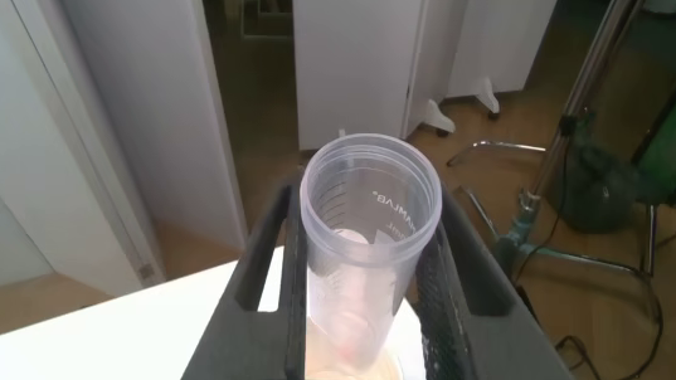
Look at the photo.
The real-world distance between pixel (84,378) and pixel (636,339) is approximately 125.5 centimeters.
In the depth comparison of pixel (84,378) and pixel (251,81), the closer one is pixel (84,378).
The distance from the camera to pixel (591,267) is 121.2 centimeters.
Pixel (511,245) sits 104.2 centimeters from the camera.
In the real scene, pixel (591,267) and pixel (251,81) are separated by 157.2 centimeters, point to point.
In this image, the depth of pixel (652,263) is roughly 118.4 centimeters.
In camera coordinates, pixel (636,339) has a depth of 106.0 centimeters.
